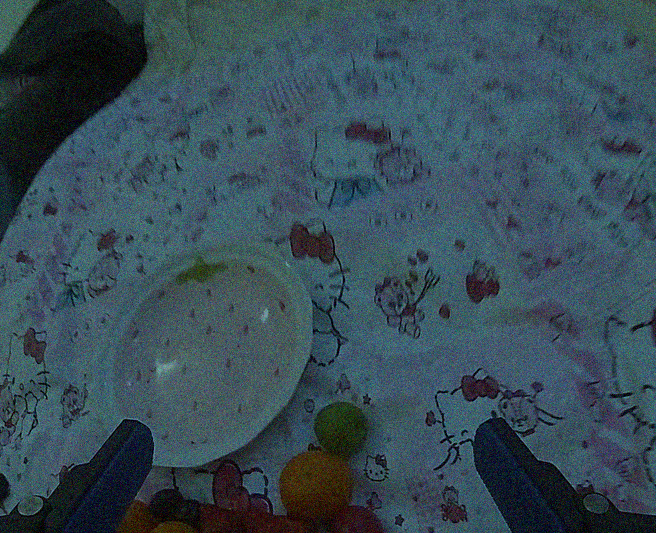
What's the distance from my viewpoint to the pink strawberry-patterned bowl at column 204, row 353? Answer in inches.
11.9
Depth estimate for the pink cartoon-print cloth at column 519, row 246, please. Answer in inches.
10.3
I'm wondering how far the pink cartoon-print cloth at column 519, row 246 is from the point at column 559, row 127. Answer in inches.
6.9
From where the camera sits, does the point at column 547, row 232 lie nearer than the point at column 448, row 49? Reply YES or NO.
YES
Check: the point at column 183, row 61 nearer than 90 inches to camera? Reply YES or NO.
YES
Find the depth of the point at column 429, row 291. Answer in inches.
10.7
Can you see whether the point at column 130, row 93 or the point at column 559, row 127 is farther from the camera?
point at column 130, row 93
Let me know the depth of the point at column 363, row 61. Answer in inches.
20.1
